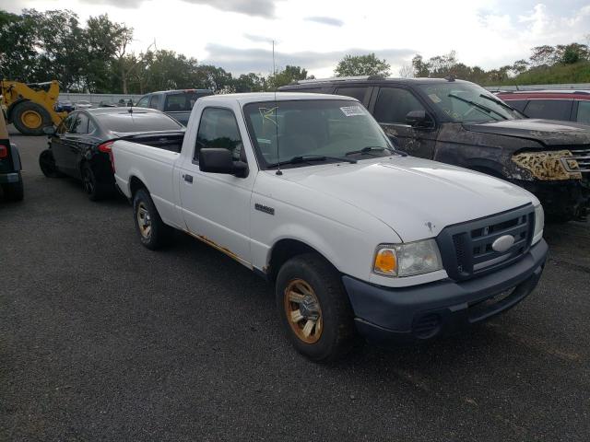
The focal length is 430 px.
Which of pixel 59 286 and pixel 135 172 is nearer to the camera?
pixel 59 286

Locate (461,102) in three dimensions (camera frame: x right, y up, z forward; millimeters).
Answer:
(2302, 1639, 6008)

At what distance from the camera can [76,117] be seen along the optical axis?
842 cm

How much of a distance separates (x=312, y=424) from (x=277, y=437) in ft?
0.73

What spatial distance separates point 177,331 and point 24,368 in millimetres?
1080

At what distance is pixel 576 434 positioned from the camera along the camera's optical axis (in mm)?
2436

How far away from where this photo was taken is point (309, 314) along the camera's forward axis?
3.04 m

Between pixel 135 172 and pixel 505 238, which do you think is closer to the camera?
pixel 505 238

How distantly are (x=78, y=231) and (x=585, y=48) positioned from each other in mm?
34203

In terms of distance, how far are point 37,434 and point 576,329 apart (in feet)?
12.8

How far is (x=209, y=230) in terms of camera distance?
3.98 meters

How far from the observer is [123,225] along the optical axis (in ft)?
21.4

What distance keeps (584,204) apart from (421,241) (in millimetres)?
3685

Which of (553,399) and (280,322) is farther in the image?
(280,322)

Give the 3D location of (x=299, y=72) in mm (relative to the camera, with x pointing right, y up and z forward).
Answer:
(441, 15837, 46188)

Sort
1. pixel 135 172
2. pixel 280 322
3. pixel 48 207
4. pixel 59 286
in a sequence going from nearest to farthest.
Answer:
pixel 280 322, pixel 59 286, pixel 135 172, pixel 48 207

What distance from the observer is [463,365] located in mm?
3066

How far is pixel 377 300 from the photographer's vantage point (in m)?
2.48

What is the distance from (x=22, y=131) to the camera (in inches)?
742

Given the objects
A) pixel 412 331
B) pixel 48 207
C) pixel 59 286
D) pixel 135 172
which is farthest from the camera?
pixel 48 207

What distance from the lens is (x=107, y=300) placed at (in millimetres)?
4105

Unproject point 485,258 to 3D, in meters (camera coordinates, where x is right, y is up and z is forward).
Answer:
(1.19, -0.23, 2.71)

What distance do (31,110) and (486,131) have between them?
19421 mm
